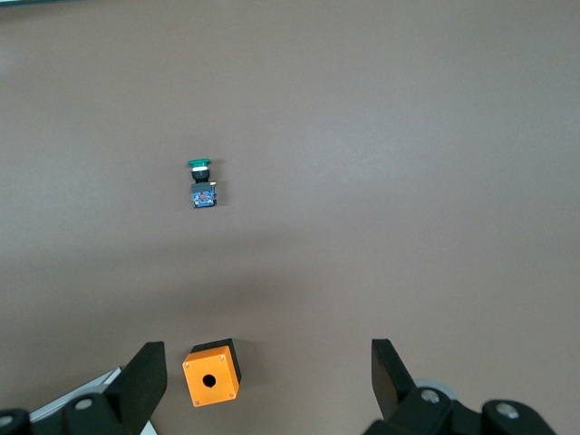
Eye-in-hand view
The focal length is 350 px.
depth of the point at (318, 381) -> About 63.1 cm.
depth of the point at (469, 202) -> About 59.8 cm.
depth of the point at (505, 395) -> About 62.9 cm.
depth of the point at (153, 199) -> About 60.4 cm.
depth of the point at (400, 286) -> About 61.3 cm.
